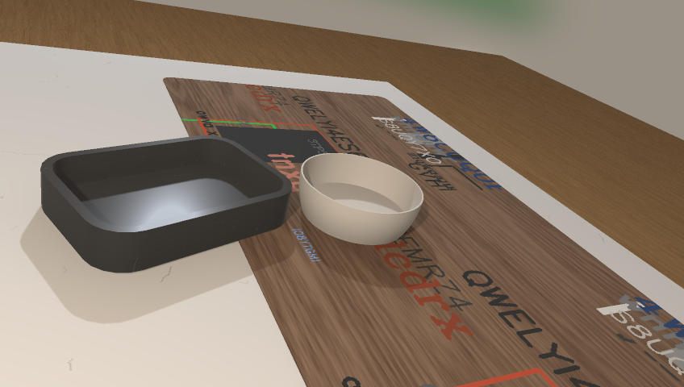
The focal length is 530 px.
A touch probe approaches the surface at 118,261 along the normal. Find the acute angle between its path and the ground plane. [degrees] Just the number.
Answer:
0
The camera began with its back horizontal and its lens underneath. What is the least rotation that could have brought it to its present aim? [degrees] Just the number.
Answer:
64
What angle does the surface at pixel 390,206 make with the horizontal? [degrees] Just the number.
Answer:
0
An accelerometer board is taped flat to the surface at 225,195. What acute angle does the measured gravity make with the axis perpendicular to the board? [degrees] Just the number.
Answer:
0
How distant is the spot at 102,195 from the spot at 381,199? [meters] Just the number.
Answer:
0.213
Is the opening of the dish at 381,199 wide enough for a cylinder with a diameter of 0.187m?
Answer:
No
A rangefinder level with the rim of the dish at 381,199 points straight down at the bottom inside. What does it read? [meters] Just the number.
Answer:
0.025
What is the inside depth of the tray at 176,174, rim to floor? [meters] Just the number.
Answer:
0.021
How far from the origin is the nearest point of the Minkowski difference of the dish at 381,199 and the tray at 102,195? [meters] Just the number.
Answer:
0.009
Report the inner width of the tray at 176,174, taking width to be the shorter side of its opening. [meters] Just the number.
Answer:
0.091
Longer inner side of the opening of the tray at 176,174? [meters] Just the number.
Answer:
0.134
